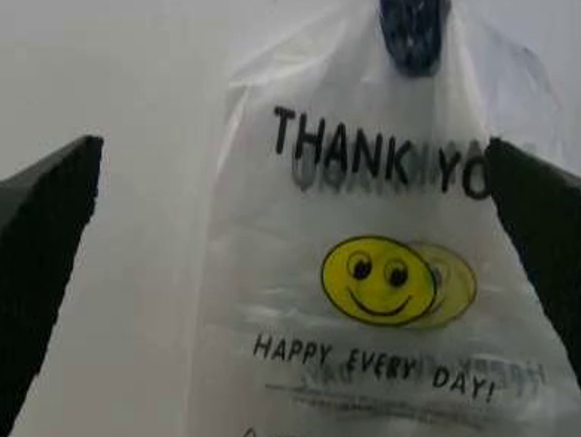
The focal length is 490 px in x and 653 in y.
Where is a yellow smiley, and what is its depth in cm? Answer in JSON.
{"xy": [377, 279], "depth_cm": 43.7}
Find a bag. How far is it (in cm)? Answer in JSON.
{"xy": [377, 336], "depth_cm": 43.6}
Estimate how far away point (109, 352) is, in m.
0.421
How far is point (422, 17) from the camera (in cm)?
43.0
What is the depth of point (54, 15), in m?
0.385
